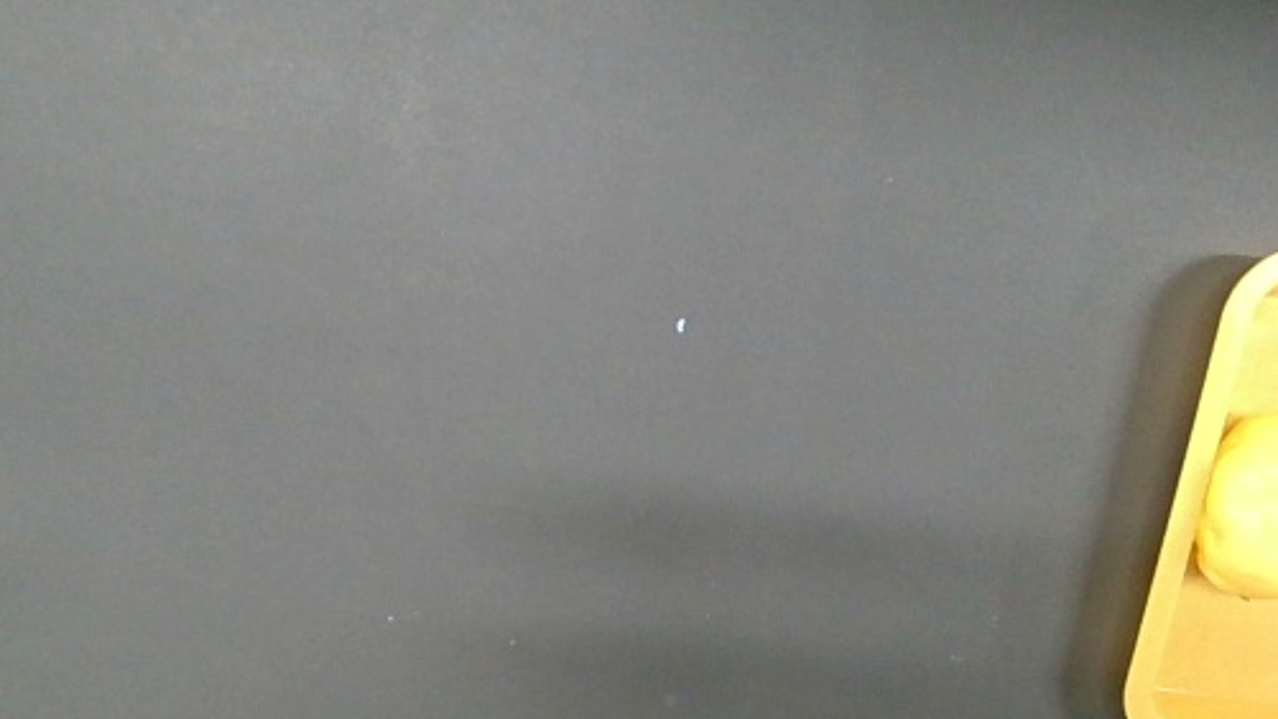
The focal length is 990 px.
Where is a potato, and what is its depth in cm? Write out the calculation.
Pixel: (1271, 501)
Edge pixels: (1274, 414), (1274, 597)
Size in the image = 597 − 414 = 183 px
Real size ≈ 8.9 cm
Depth = focal length × real size ÷ size in the image = 990 × 8.9 ÷ 183 = 48.1 cm
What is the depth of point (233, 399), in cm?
51.4
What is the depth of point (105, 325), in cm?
50.6
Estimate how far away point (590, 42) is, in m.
0.47
